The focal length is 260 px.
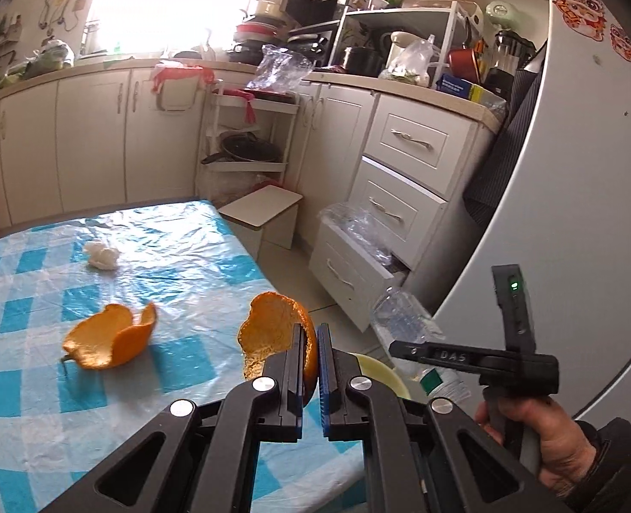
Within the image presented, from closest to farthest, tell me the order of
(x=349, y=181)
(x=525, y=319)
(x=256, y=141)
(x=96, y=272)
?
(x=525, y=319)
(x=96, y=272)
(x=349, y=181)
(x=256, y=141)

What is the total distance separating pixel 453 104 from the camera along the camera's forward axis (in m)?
0.493

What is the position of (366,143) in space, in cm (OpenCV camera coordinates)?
(16.1, -35.2, 76.0)

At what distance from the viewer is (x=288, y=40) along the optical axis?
4.005 feet

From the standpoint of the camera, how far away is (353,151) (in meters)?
0.813

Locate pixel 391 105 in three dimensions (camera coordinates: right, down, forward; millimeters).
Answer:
(222, -436, 652)

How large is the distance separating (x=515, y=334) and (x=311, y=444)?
17.9 cm

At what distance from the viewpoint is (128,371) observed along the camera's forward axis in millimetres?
177

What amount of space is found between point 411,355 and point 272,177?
42.89 inches

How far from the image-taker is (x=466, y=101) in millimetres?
460

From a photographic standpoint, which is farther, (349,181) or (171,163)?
(171,163)

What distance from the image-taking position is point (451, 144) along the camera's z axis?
533 millimetres

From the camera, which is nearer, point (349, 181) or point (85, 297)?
point (85, 297)

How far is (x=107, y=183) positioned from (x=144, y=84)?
0.480m

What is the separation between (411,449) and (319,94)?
1090 mm

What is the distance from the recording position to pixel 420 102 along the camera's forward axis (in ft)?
1.886

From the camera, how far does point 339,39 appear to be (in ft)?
3.150

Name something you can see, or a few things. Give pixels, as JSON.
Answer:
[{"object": "checked tablecloth", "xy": [29, 286]}]
